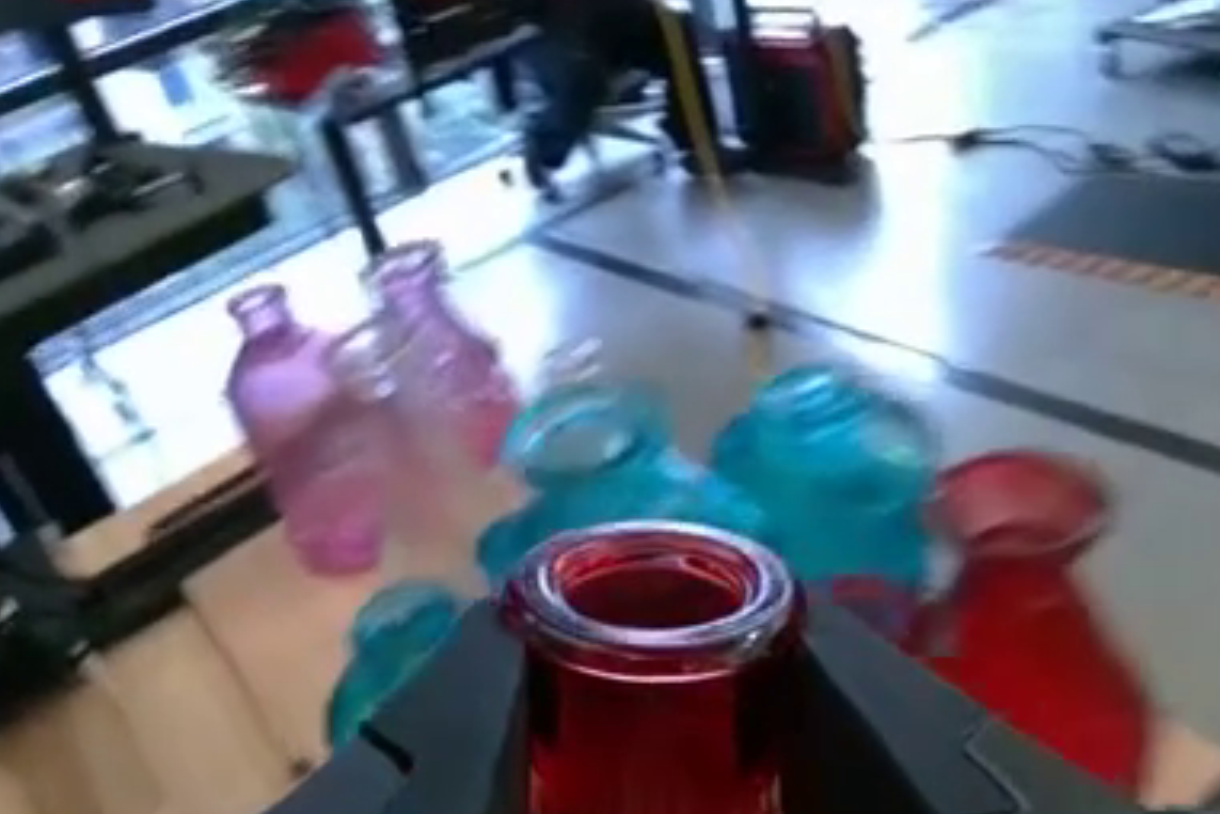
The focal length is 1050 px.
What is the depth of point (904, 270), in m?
2.673
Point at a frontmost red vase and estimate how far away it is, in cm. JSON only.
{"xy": [648, 604], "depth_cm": 10.9}
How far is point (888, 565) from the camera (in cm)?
30.3
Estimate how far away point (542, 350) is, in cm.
282.5
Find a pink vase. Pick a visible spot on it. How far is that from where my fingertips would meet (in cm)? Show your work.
Where the fingertips would meet: pixel (647, 645), depth ≈ 10.9 cm
Pink vase: pixel (302, 418), depth ≈ 44.0 cm
Ahead = object depth - fingertip depth = 44.0 - 10.9 = 33.1 cm
Right of the fingertips ≈ -11.4 cm
Down from the fingertips ≈ -3.9 cm
Total distance = sqrt(ahead^2 + right^2 + down^2) = sqrt(33.1^2 + (-11.4)^2 + (-3.9)^2) = 35.2 cm
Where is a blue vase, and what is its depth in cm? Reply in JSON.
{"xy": [827, 450], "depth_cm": 31.0}
